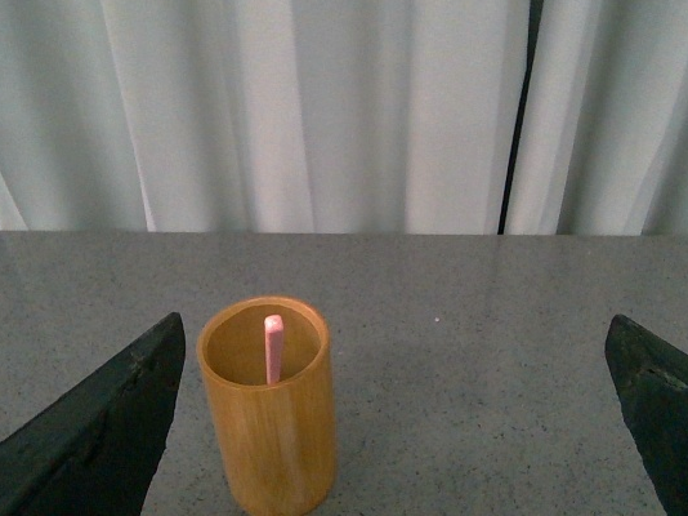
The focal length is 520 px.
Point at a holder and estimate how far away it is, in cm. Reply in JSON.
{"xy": [268, 408], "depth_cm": 29.0}
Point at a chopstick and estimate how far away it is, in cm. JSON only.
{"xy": [273, 350], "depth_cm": 23.9}
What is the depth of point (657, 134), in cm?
57.9
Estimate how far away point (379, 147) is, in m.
0.630
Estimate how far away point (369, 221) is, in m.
0.680
